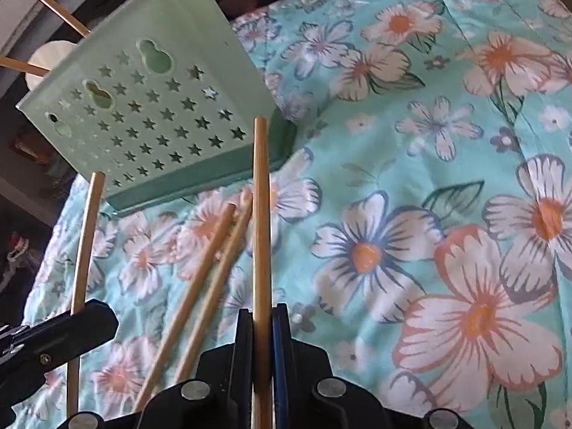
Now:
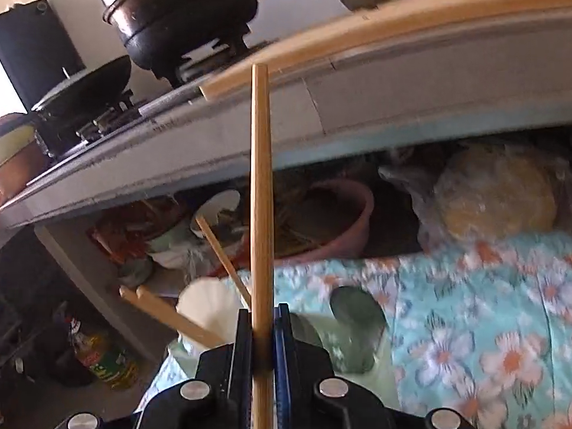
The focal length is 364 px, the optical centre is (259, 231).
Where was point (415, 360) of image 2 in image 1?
[291, 61]
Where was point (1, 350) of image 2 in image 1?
out of view
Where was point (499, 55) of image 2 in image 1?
out of view
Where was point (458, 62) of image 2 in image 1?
out of view
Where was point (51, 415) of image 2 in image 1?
hidden
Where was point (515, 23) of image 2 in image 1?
out of view
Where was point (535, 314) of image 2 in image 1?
out of view
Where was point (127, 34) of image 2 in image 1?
out of view
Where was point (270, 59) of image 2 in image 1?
out of view
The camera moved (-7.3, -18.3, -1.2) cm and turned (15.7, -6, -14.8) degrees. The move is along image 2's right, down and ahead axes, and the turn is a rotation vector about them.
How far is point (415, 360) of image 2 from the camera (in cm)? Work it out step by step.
In image 1: (291, 61)
Lens distortion: too large to triangulate
Depth ≈ 33.4 cm
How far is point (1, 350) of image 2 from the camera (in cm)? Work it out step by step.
In image 1: out of view, so can't triangulate
Depth ≈ 119.6 cm
